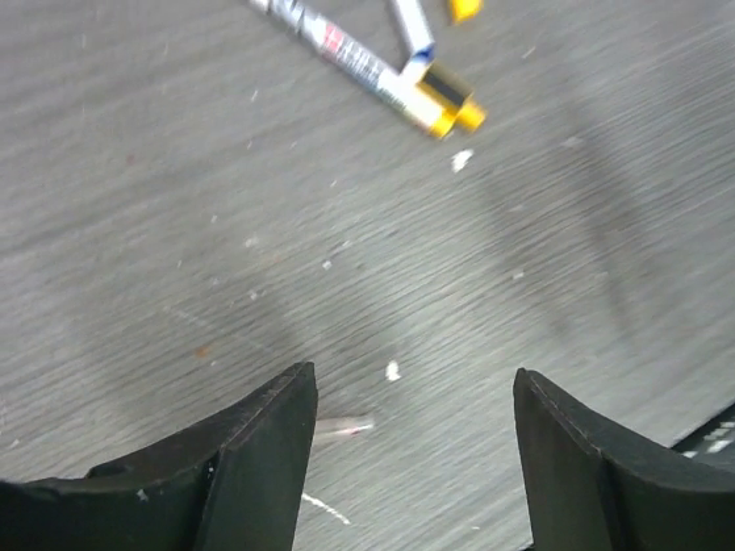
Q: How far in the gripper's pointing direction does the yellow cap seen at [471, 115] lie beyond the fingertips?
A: 0.144 m in the pointing direction.
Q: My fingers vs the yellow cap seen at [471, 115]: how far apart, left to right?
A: Close to 0.025 m right.
